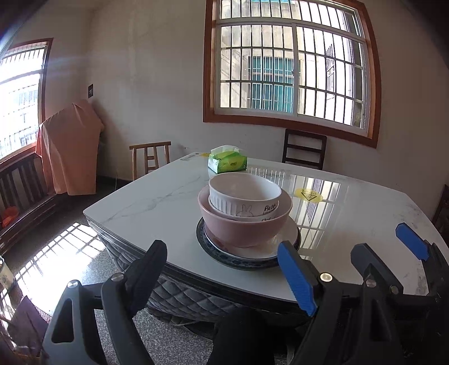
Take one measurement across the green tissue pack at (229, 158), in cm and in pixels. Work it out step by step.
True span ~ 15.1 cm
Endpoints: (208, 161), (246, 156)
Apparent span = sqrt((246 - 208)**2 + (161 - 156)**2) = 38 px
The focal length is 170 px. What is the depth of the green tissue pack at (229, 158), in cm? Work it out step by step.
Depth = focal length * true span / apparent span = 170 * 15.1 / 38 = 67.6 cm
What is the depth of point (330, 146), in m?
1.118
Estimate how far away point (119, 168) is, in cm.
193.1
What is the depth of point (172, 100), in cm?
137.1
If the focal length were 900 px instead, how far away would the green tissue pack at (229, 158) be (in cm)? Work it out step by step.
Depth = focal length * true span / apparent span = 900 * 15.1 / 38 = 357.6 cm
